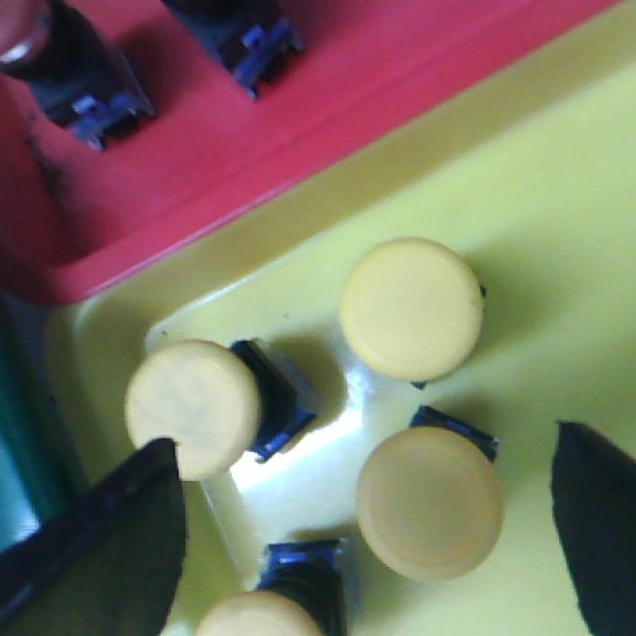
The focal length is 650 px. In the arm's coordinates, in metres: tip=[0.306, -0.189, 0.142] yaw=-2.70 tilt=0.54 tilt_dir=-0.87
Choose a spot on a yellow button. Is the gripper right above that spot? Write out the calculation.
Yellow button: pixel (428, 490)
Where the gripper would land: (408, 459)
Gap right in the picture ≈ 0.005 m
Gap up in the picture ≈ -0.008 m
Picture right, in the arm's axes = (cos(yaw), sin(yaw)) = (cos(-2.70), sin(-2.70)) = (-0.904, -0.427)
Picture up, in the arm's axes = (-sin(yaw), cos(yaw)) = (0.427, -0.904)
Move = gap right × picture right + gap up × picture up = 0.005 × (-0.904, -0.427) + (-0.008) × (0.427, -0.904) = (-0.008, 0.005) m
New position = tip + move = (0.306, -0.189) + (-0.008, 0.005) = (0.298, -0.184) m
Distance to move = √((-0.008)² + 0.005²) = 0.009 m
Lined up (within 0.02 m)? 0.009 < 0.02, so yes
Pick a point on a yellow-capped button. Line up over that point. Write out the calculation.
Yellow-capped button: pixel (411, 312)
Where the gripper would land: (408, 459)
Gap right in the picture ≈ 0.002 m
Gap up in the picture ≈ 0.038 m
Picture right, in the arm's axes = (cos(yaw), sin(yaw)) = (cos(-2.70), sin(-2.70)) = (-0.904, -0.427)
Picture up, in the arm's axes = (-sin(yaw), cos(yaw)) = (0.427, -0.904)
Move = gap right × picture right + gap up × picture up = 0.002 × (-0.904, -0.427) + 0.038 × (0.427, -0.904) = (0.014, -0.035) m
New position = tip + move = (0.306, -0.189) + (0.014, -0.035) = (0.320, -0.224) m
Distance to move = √(0.014² + (-0.035)²) = 0.038 m
Already lined up (within 0.02 m)? 0.038 ≥ 0.02, so no
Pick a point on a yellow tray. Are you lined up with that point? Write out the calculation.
Yellow tray: pixel (608, 179)
Where the gripper would land: (408, 459)
Gap right in the picture ≈ 0.070 m
Gap up in the picture ≈ 0.095 m
Picture right, in the arm's axes = (cos(yaw), sin(yaw)) = (cos(-2.70), sin(-2.70)) = (-0.904, -0.427)
Picture up, in the arm's axes = (-sin(yaw), cos(yaw)) = (0.427, -0.904)
Move = gap right × picture right + gap up × picture up = 0.070 × (-0.904, -0.427) + 0.095 × (0.427, -0.904) = (-0.023, -0.116) m
New position = tip + move = (0.306, -0.189) + (-0.023, -0.116) = (0.283, -0.305) m
Distance to move = √((-0.023)² + (-0.116)²) = 0.118 m
Lined up (within 0.02 m)? 0.118 ≥ 0.02, so no
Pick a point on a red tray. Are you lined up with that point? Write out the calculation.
Red tray: pixel (69, 217)
Where the gripper would land: (408, 459)
Gap right in the picture ≈ -0.145 m
Gap up in the picture ≈ 0.094 m
Picture right, in the arm's axes = (cos(yaw), sin(yaw)) = (cos(-2.70), sin(-2.70)) = (-0.904, -0.427)
Picture up, in the arm's axes = (-sin(yaw), cos(yaw)) = (0.427, -0.904)
Move = gap right × picture right + gap up × picture up = -0.145 × (-0.904, -0.427) + 0.094 × (0.427, -0.904) = (0.171, -0.023) m
New position = tip + move = (0.306, -0.189) + (0.171, -0.023) = (0.477, -0.212) m
Distance to move = √(0.171² + (-0.023)²) = 0.173 m
Lined up (within 0.02 m)? 0.173 ≥ 0.02, so no
